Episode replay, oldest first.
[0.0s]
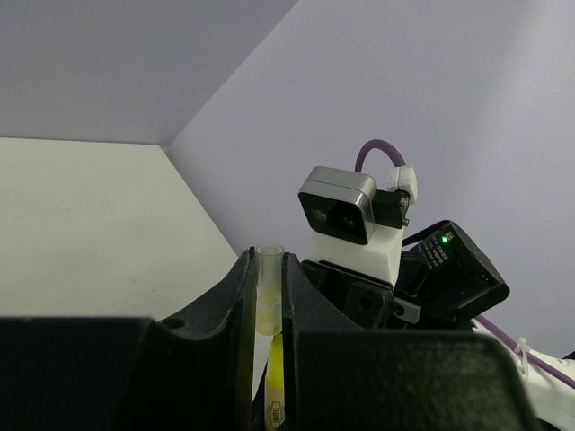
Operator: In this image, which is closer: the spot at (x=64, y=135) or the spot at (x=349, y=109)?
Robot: The spot at (x=64, y=135)
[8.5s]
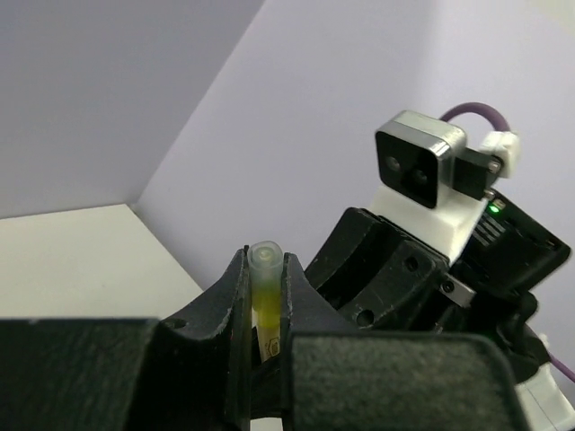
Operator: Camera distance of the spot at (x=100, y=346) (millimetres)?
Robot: ~33 millimetres
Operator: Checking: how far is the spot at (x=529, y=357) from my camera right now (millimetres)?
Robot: ~254 millimetres
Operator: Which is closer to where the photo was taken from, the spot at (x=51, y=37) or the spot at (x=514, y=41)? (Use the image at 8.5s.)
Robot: The spot at (x=51, y=37)
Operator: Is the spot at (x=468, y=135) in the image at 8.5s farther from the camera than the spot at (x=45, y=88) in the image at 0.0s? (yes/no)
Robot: Yes
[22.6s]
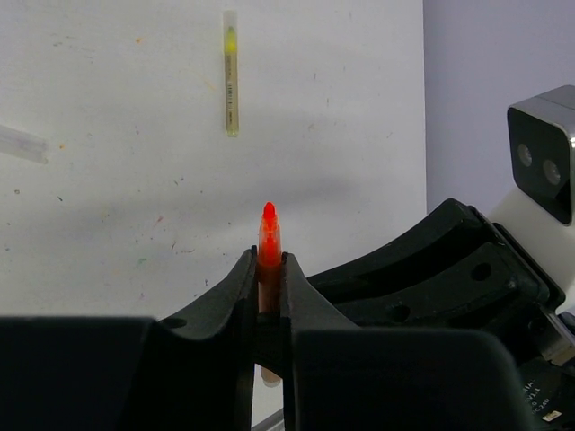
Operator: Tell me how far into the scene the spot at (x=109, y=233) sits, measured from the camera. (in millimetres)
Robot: ~284 millimetres
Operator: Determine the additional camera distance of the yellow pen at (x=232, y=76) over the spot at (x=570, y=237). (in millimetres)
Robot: ~220 millimetres
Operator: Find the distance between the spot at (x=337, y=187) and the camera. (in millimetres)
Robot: ~472 millimetres
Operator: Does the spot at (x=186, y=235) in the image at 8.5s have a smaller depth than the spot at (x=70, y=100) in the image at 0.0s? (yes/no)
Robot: No
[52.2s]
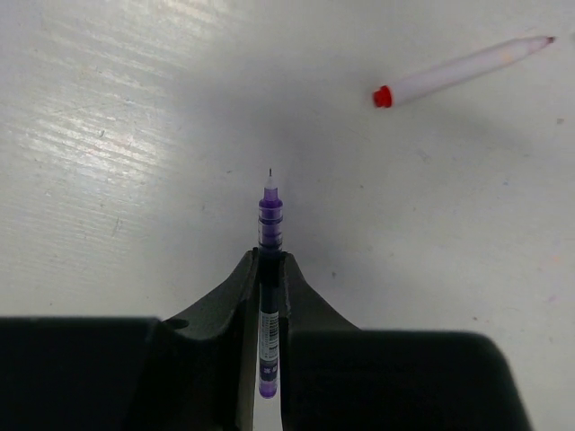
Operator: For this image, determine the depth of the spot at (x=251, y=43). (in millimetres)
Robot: ~140 millimetres
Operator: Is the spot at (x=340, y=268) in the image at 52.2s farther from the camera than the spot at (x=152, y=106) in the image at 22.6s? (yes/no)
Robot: No
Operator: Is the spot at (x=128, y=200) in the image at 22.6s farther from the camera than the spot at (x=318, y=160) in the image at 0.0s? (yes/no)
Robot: No
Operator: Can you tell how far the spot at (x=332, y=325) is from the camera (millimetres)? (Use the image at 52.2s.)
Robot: ~76 millimetres
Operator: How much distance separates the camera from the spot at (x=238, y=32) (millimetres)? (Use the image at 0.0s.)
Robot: ~692 millimetres
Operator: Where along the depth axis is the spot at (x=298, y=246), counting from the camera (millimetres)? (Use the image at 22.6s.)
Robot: ~429 millimetres
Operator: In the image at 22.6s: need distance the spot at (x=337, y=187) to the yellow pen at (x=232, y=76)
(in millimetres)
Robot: ~200 millimetres
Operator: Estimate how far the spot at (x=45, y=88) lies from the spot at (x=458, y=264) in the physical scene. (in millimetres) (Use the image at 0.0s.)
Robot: ~601 millimetres
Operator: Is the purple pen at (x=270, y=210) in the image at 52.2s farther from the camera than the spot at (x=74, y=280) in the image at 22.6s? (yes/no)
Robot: No
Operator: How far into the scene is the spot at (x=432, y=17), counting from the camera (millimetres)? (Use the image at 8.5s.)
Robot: ~639 millimetres
